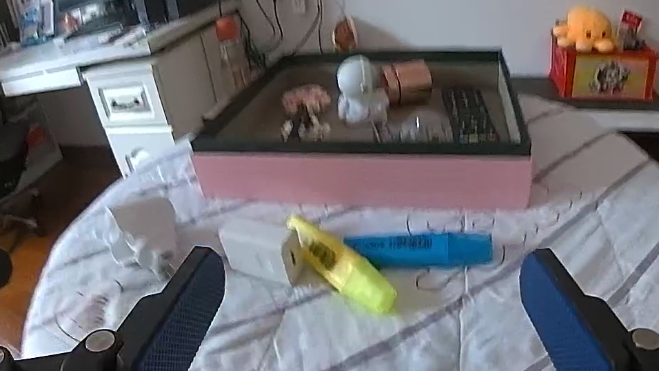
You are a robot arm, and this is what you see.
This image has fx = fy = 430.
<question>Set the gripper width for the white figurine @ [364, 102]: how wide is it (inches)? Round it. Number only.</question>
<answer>2</answer>
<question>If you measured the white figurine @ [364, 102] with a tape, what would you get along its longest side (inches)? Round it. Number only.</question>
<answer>3</answer>
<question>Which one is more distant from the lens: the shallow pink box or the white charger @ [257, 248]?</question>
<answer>shallow pink box</answer>
